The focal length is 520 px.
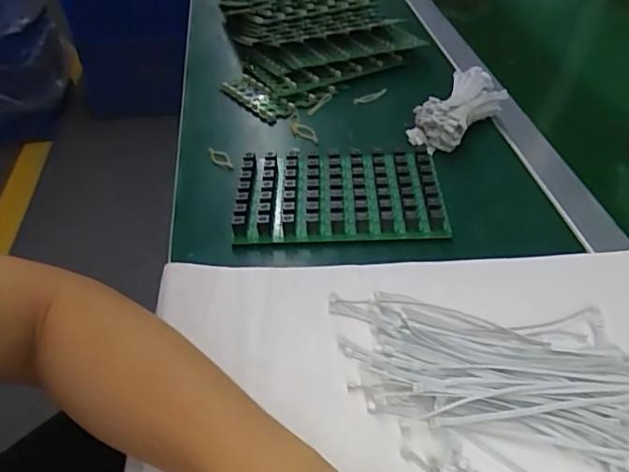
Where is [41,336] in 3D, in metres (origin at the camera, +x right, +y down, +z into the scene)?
(-0.178, 0.066, 0.340)

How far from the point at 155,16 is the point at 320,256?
141.4 centimetres

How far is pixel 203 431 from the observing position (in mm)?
273

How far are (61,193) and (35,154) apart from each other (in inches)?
6.66

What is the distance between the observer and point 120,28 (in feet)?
5.566

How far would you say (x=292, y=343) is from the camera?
0.385 m

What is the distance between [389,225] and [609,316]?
0.180 metres

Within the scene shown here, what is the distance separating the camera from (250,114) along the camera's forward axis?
2.037 feet

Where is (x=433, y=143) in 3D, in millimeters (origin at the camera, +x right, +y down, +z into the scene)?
(123, -95, 539)

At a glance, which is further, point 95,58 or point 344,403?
point 95,58

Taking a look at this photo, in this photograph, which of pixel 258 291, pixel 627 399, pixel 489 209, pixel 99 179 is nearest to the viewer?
pixel 627 399

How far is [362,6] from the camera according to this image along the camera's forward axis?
0.747 meters

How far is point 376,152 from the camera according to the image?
51.8cm

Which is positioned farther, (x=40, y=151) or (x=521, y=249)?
(x=40, y=151)

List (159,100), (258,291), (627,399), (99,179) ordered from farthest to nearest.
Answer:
(99,179)
(159,100)
(258,291)
(627,399)

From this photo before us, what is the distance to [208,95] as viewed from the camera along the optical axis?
65.8cm

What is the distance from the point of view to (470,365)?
0.348m

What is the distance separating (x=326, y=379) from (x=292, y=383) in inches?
0.93

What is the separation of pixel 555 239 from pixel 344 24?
0.423 metres

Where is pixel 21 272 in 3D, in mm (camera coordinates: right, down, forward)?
(-202, 26, 362)

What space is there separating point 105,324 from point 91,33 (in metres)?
1.732

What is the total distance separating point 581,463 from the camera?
30.8cm

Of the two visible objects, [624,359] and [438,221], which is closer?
[624,359]
